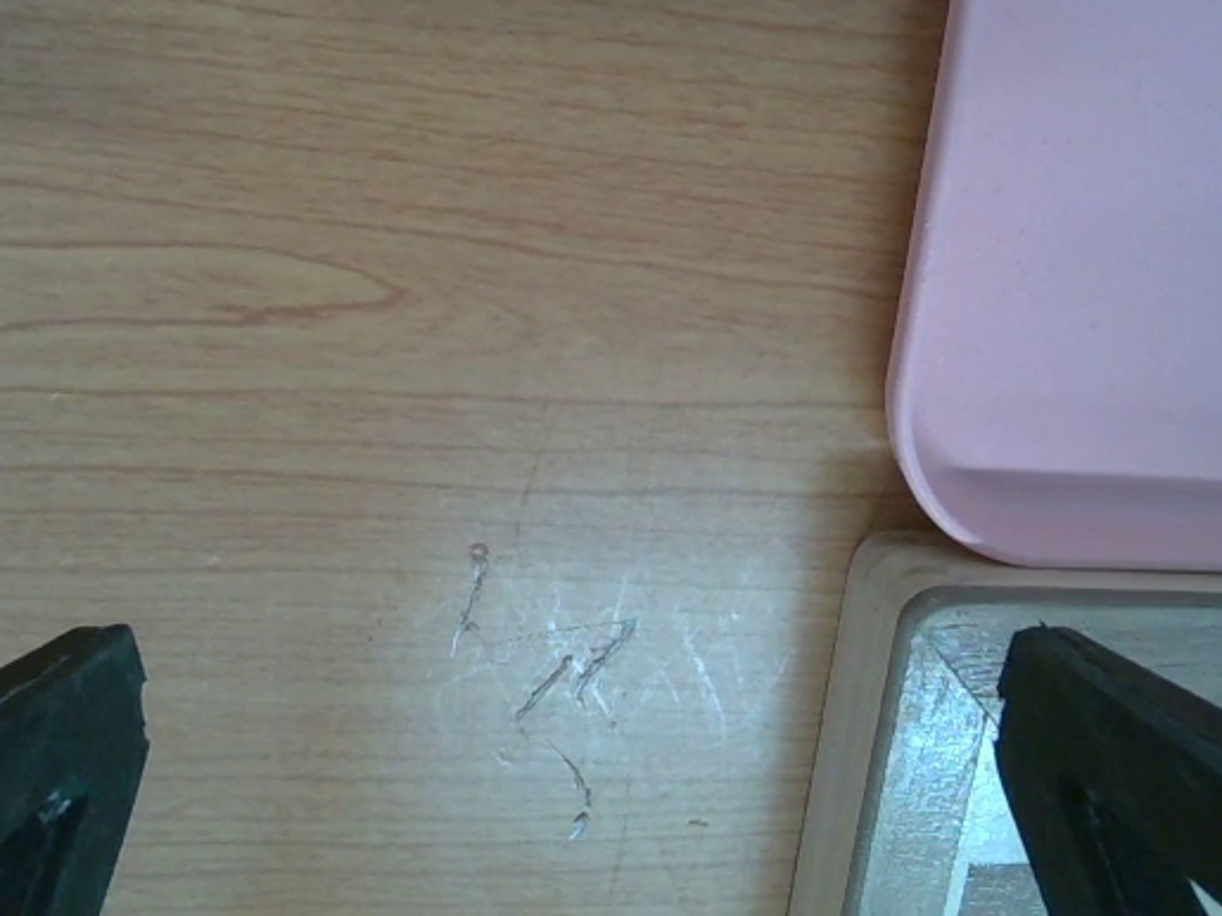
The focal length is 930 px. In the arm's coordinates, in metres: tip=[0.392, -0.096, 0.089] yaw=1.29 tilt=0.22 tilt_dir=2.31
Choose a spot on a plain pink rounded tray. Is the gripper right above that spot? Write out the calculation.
Plain pink rounded tray: pixel (1114, 359)
Where the gripper would land: (523, 438)
Error right in the picture: about 0.111 m
Error up in the picture: about 0.012 m
Picture right, in the arm's axes = (cos(yaw), sin(yaw)) = (cos(1.29), sin(1.29)) = (0.277, 0.961)
Picture up, in the arm's axes = (-sin(yaw), cos(yaw)) = (-0.961, 0.277)
Move = error right * picture right + error up * picture up = 0.111 * (0.277, 0.961) + 0.012 * (-0.961, 0.277) = (0.019, 0.110) m
Target = tip + move = (0.392, -0.096) + (0.019, 0.110) = (0.411, 0.014) m
Length of the move = sqrt(0.019^2 + 0.110^2) = 0.112 m
Lined up (within 0.02 m)? 0.112 >= 0.02, so no
